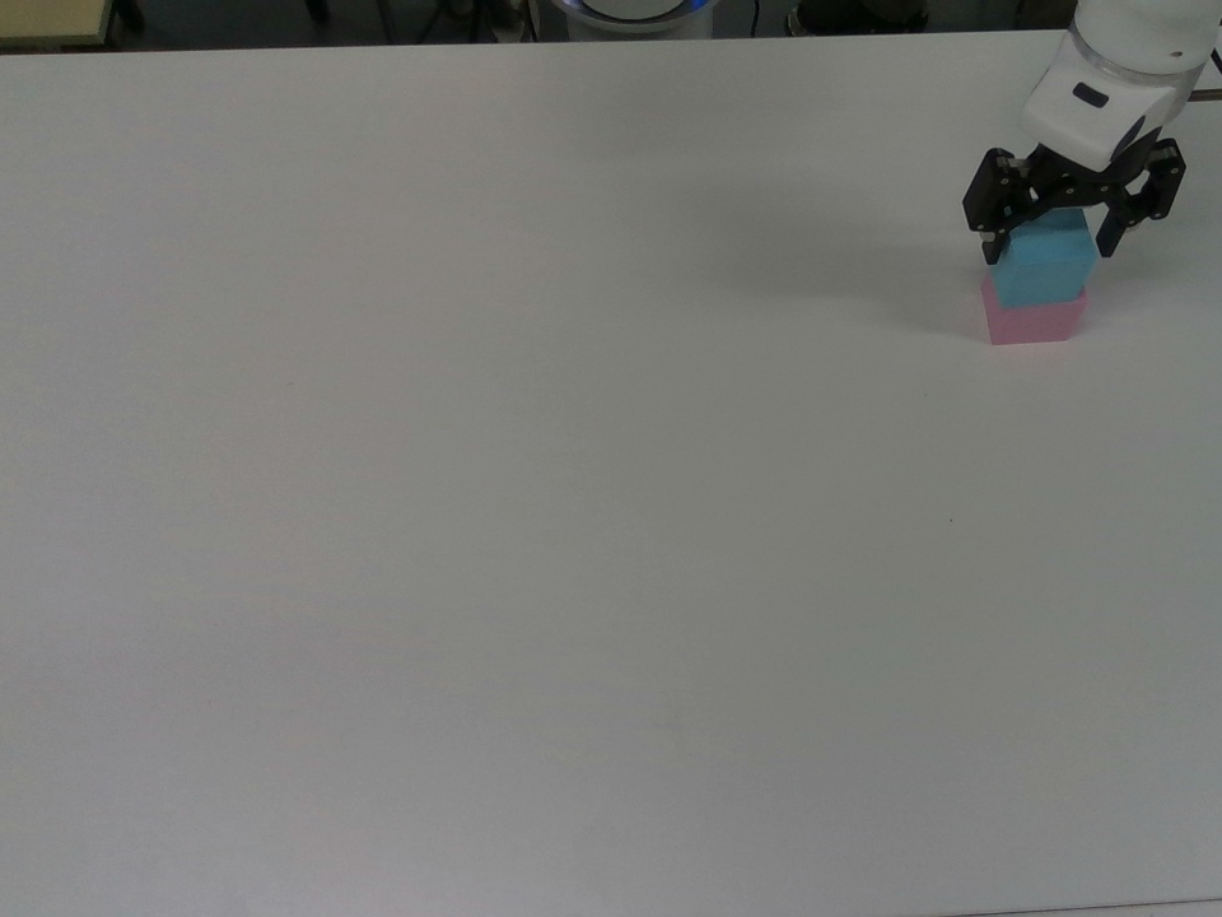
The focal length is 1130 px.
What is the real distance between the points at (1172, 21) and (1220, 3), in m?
0.03
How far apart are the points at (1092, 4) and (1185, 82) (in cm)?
7.7
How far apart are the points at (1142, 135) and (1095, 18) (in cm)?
9.3
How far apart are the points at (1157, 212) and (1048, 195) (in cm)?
9.9
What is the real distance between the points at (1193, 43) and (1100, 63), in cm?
5.3
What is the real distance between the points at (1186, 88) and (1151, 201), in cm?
14.2
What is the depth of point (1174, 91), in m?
0.70
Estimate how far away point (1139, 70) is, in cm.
69.2
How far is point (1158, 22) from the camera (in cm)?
66.5
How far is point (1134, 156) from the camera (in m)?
0.76
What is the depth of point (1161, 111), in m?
0.71
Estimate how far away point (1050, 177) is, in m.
0.81
